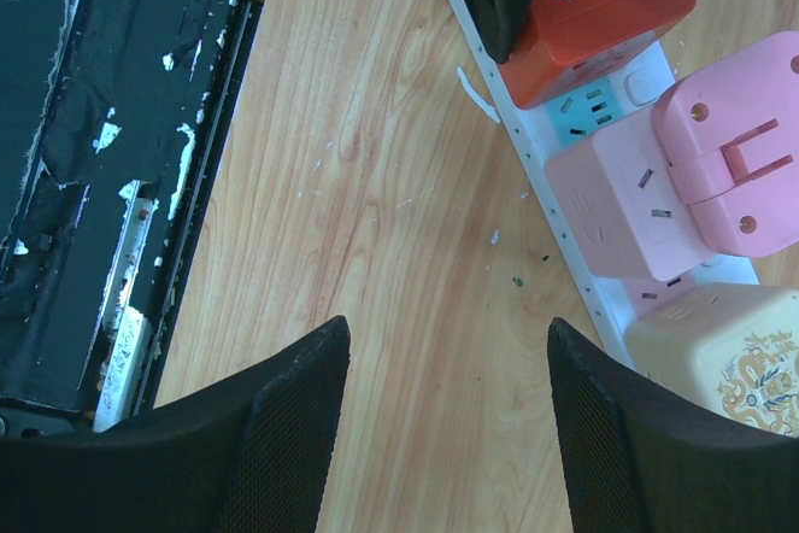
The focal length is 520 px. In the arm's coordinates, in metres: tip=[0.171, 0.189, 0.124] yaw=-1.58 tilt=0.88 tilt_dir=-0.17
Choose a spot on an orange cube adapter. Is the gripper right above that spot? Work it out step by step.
Orange cube adapter: at (601, 17)
Where the gripper would land: (413, 300)
Gap right in the image ≈ 0.057 m
Gap up in the image ≈ 0.104 m
Image right, in the arm's axes = (cos(yaw), sin(yaw)) = (cos(-1.58), sin(-1.58)) = (-0.009, -1.000)
Image up, in the arm's axes = (-sin(yaw), cos(yaw)) = (1.000, -0.009)
Move = gap right × image right + gap up × image up = 0.057 × (-0.009, -1.000) + 0.104 × (1.000, -0.009) = (0.103, -0.058) m
New position = tip + move = (0.171, 0.189) + (0.103, -0.058) = (0.274, 0.131) m
Distance to move = √(0.103² + (-0.058)²) = 0.118 m
Lined up (within 0.02 m)? 0.118 ≥ 0.02, so no
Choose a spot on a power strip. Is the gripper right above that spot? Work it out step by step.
Power strip: at (545, 127)
Where the gripper would land: (413, 300)
Gap right in the image ≈ 0.056 m
Gap up in the image ≈ 0.081 m
Image right, in the arm's axes = (cos(yaw), sin(yaw)) = (cos(-1.58), sin(-1.58)) = (-0.009, -1.000)
Image up, in the arm's axes = (-sin(yaw), cos(yaw)) = (1.000, -0.009)
Move = gap right × image right + gap up × image up = 0.056 × (-0.009, -1.000) + 0.081 × (1.000, -0.009) = (0.080, -0.057) m
New position = tip + move = (0.171, 0.189) + (0.080, -0.057) = (0.251, 0.132) m
Distance to move = √(0.080² + (-0.057)²) = 0.098 m
Lined up (within 0.02 m)? 0.098 ≥ 0.02, so no
